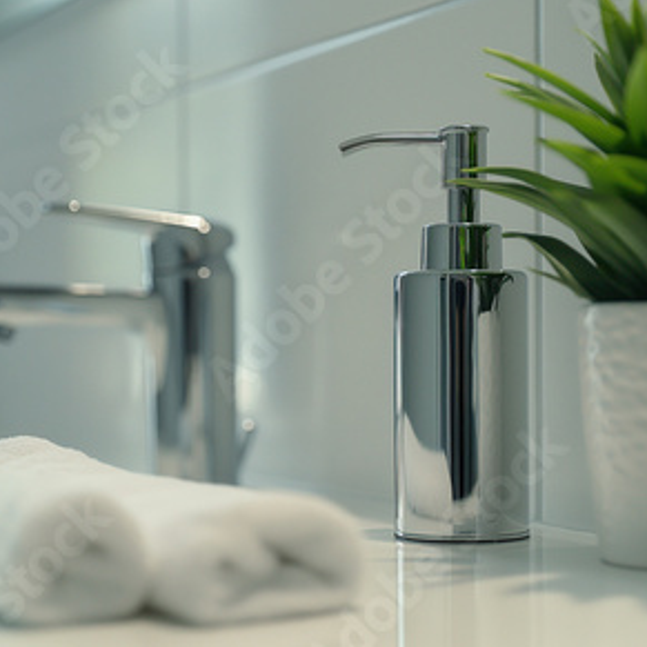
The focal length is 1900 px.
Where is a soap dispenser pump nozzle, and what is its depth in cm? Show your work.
Position in the image: (459, 365)
Edge pixels: (454, 125), (463, 539)
Size in the image = √((463 − 454)² + (539 − 125)²) = 414 px
True size ≈ 19.0 cm
Depth = focal length × true size / size in the image = 1900 × 19.0 / 414 = 87.2 cm
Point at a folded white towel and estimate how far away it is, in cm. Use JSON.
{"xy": [107, 541], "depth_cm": 67.9}
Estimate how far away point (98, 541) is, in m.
0.678
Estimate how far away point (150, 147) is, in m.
1.375
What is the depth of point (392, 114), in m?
1.071
